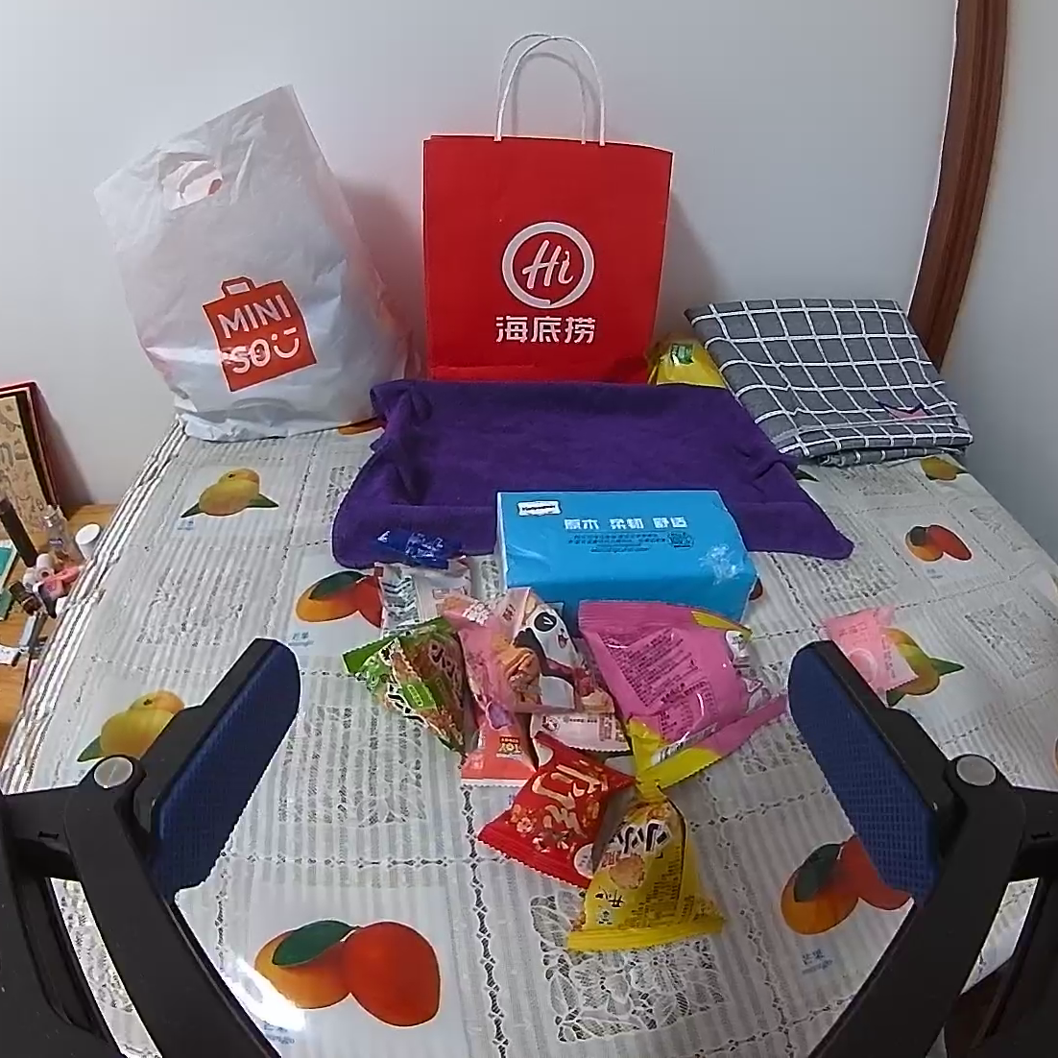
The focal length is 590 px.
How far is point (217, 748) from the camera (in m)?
0.07
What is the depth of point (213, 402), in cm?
49.0
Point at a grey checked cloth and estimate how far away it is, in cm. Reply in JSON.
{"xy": [840, 379], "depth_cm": 62.6}
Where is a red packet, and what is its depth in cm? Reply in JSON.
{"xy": [546, 830], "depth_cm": 23.3}
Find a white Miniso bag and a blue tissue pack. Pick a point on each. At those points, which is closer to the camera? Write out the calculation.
White Miniso bag: at (253, 293), depth ≈ 44.5 cm
Blue tissue pack: at (567, 544), depth ≈ 34.5 cm
Comparison: 34.5 < 44.5
Closer to the camera: blue tissue pack
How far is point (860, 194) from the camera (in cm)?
62.1
